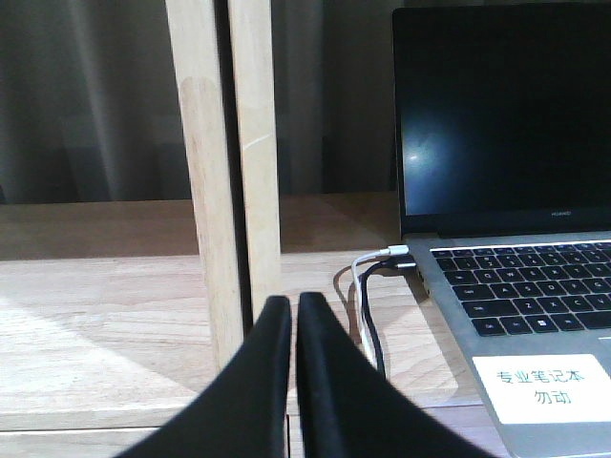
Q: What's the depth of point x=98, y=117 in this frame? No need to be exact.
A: around 24 inches
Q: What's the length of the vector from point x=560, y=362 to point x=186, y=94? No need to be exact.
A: around 11 inches
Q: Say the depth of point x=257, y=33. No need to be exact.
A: around 8 inches
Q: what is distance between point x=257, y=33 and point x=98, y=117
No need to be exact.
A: around 19 inches
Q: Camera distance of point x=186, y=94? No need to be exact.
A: around 8 inches
